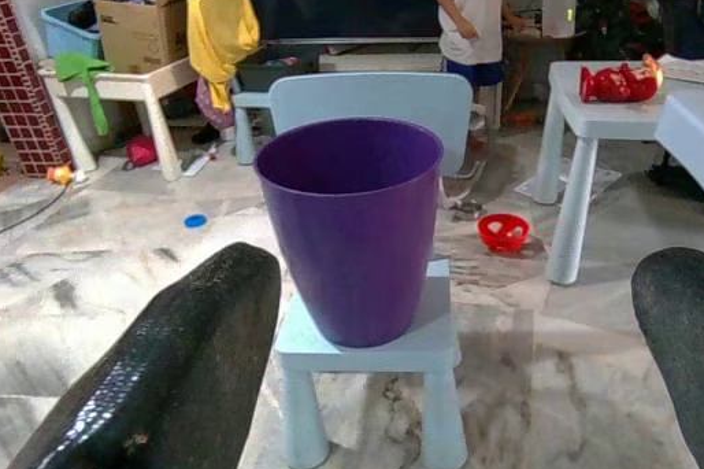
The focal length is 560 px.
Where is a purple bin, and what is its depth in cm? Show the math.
Location: (358, 170)
Endpoints: (329, 338), (353, 118)
Size in the image = sqrt((353 - 329)^2 + (338 - 118)^2) = 221 px
Physical size: about 37.5 cm
Depth = focal length * physical size / size in the image = 560 * 37.5 / 221 = 95.0 cm
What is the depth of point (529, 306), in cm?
145.7
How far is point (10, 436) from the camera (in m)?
1.180
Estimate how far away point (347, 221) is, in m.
0.799
